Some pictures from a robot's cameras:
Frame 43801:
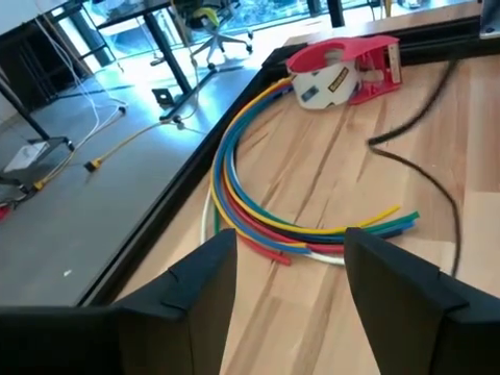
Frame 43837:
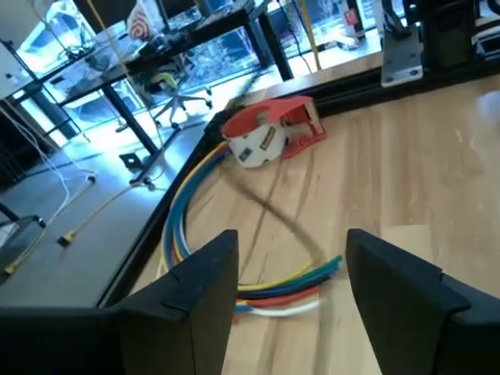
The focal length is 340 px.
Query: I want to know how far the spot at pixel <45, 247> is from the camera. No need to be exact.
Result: around 8 feet
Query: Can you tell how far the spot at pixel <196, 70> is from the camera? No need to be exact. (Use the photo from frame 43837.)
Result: around 11 feet
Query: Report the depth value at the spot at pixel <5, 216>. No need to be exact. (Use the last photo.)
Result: around 10 feet
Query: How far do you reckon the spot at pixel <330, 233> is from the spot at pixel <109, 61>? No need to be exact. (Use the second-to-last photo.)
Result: around 16 feet
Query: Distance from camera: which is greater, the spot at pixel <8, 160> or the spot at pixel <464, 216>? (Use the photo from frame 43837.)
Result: the spot at pixel <8, 160>
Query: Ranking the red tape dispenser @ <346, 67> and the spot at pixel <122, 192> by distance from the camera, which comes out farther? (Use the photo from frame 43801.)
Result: the spot at pixel <122, 192>
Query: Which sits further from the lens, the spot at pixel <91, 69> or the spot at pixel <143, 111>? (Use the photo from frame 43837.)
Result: the spot at pixel <143, 111>
